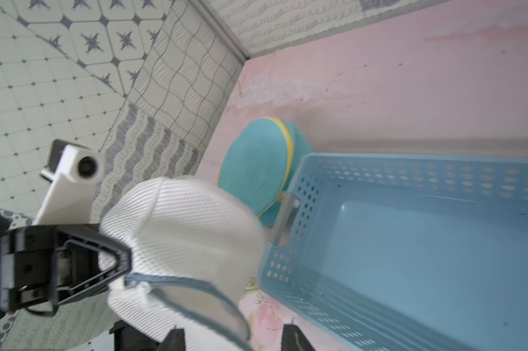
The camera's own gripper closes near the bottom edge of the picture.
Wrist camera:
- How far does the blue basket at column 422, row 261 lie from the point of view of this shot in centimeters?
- Depth: 29.3 centimetres.
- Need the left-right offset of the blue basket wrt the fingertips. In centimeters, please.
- My estimate is 23.7 centimetres right.
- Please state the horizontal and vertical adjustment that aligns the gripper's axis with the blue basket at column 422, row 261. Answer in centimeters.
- Move 23.7 centimetres right and 10.2 centimetres down.
